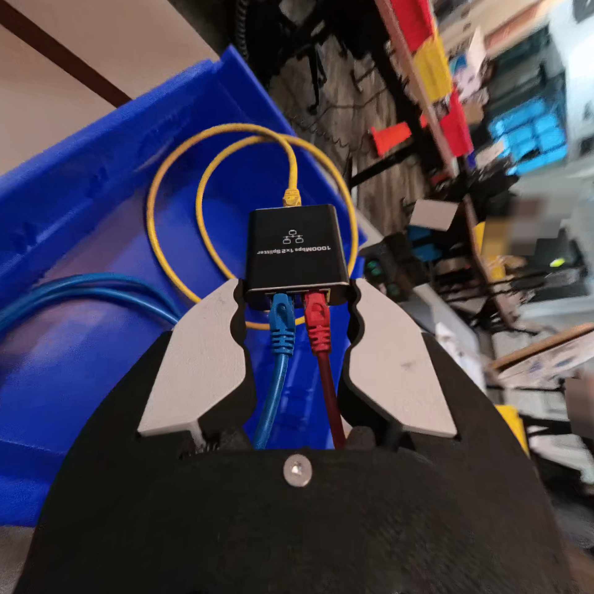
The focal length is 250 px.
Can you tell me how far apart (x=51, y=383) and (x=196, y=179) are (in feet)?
0.683

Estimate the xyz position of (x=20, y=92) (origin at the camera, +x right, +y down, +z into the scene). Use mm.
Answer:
(-190, -141, 172)

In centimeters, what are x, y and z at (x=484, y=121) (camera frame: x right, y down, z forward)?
(348.1, -325.7, 463.1)

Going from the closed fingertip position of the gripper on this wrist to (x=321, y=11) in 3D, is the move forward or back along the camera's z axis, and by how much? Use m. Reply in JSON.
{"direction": "forward", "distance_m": 1.084}

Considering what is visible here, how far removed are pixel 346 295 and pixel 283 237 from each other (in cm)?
4.6

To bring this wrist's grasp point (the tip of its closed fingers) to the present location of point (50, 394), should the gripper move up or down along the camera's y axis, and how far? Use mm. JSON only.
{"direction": "down", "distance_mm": 68}

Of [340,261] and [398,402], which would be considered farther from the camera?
[340,261]

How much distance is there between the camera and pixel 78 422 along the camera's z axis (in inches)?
6.24

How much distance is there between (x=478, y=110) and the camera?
3.481 metres

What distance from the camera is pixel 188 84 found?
6.17 inches

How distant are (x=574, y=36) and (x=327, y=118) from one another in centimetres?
524.8

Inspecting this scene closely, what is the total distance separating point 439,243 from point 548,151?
4.158 meters

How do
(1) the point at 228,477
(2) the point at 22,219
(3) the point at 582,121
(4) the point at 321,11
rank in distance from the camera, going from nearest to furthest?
(1) the point at 228,477, (2) the point at 22,219, (4) the point at 321,11, (3) the point at 582,121

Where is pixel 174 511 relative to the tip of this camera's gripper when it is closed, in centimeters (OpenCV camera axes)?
(-2.2, 4.6, -10.0)

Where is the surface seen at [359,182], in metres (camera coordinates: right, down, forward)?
(0.542, -0.998, 2.165)

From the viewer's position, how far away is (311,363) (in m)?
0.230

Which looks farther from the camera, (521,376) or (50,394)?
(521,376)

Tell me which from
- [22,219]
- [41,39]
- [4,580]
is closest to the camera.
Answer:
[22,219]

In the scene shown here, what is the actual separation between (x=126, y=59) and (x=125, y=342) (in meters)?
0.259

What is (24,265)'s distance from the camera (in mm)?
128

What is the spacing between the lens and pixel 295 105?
5.851 feet

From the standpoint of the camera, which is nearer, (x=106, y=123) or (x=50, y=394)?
(x=106, y=123)

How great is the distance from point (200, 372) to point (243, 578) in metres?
0.047

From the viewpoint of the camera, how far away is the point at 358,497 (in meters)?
0.046

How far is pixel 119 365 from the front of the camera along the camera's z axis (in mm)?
180

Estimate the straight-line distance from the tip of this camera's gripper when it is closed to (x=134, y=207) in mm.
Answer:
164

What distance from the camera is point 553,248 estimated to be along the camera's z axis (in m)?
4.646
